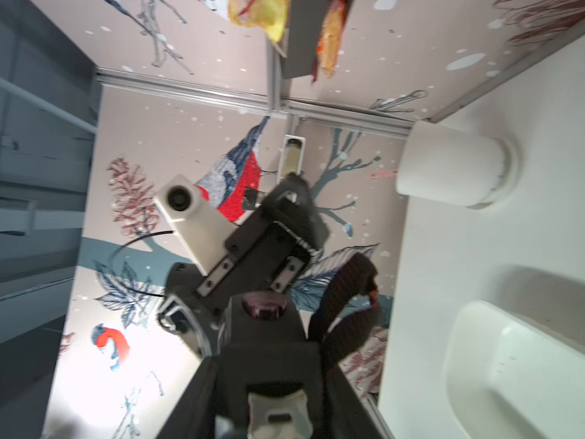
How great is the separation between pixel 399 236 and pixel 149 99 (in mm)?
831

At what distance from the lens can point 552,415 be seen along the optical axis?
339mm

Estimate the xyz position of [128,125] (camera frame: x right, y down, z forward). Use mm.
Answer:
(-499, -266, 753)

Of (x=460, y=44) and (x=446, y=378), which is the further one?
(x=460, y=44)

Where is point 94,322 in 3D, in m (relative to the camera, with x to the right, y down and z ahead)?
(-0.608, 0.296, 0.754)

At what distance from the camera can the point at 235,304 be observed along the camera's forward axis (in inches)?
3.66

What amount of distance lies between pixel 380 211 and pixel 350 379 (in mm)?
464

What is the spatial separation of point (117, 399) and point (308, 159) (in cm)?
88.5

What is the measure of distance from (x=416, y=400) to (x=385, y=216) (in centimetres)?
41.7

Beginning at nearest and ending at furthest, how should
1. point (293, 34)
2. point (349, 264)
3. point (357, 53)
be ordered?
point (349, 264) < point (293, 34) < point (357, 53)

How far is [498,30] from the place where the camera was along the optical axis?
0.458m

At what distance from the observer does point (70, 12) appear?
0.510 metres

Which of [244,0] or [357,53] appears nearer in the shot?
[244,0]

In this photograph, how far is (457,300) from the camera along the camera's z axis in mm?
520

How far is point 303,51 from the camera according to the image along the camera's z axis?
29.3 centimetres

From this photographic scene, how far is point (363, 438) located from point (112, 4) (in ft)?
2.319

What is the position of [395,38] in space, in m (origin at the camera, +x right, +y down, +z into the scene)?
(0.187, -0.311, 0.510)

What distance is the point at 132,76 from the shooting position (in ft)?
2.370

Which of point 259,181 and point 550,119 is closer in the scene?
point 550,119

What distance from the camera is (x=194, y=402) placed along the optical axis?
0.223ft

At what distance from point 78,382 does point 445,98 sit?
4.091ft

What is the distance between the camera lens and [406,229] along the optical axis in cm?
73.9

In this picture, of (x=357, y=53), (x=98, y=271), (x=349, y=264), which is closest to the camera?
(x=349, y=264)
